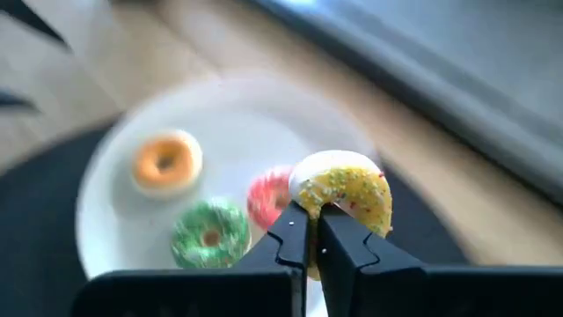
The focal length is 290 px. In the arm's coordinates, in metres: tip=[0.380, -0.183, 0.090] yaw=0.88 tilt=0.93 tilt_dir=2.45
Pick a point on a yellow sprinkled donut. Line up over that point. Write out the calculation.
Yellow sprinkled donut: at (353, 190)
Spot straight below the gripper: (312, 208)
Offset right in the image ≈ 0.012 m
Offset up in the image ≈ 0.000 m
Image right, in the arm's axes = (cos(yaw), sin(yaw)) = (cos(0.88), sin(0.88)) = (0.637, 0.771)
Image up, in the arm's axes = (-sin(yaw), cos(yaw)) = (-0.771, 0.637)
Move = offset right × image right + offset up × image up = 0.012 × (0.637, 0.771) + 0.000 × (-0.771, 0.637) = (0.008, 0.009) m
Target = tip + move = (0.380, -0.183) + (0.008, 0.009) = (0.388, -0.174) m
Length of the move = √(0.008² + 0.009²) = 0.012 m
Lined up before moving (within 0.02 m)? 0.012 < 0.02, so yes
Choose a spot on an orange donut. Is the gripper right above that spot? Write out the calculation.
Orange donut: at (167, 163)
Spot straight below the gripper: (312, 208)
Offset right in the image ≈ -0.094 m
Offset up in the image ≈ 0.064 m
Image right, in the arm's axes = (cos(yaw), sin(yaw)) = (cos(0.88), sin(0.88)) = (0.637, 0.771)
Image up, in the arm's axes = (-sin(yaw), cos(yaw)) = (-0.771, 0.637)
Move = offset right × image right + offset up × image up = -0.094 × (0.637, 0.771) + 0.064 × (-0.771, 0.637) = (-0.109, -0.032) m
Target = tip + move = (0.380, -0.183) + (-0.109, -0.032) = (0.271, -0.215) m
Length of the move = √((-0.109)² + (-0.032)²) = 0.114 m
Lined up (within 0.02 m)? 0.114 ≥ 0.02, so no
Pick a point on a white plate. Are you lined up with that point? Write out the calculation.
White plate: at (115, 176)
Spot straight below the gripper: (312, 208)
Offset right in the image ≈ -0.131 m
Offset up in the image ≈ 0.054 m
Image right, in the arm's axes = (cos(yaw), sin(yaw)) = (cos(0.88), sin(0.88)) = (0.637, 0.771)
Image up, in the arm's axes = (-sin(yaw), cos(yaw)) = (-0.771, 0.637)
Move = offset right × image right + offset up × image up = -0.131 × (0.637, 0.771) + 0.054 × (-0.771, 0.637) = (-0.125, -0.067) m
Target = tip + move = (0.380, -0.183) + (-0.125, -0.067) = (0.255, -0.250) m
Length of the move = √((-0.125)² + (-0.067)²) = 0.142 m
Lined up (within 0.02 m)? 0.142 ≥ 0.02, so no
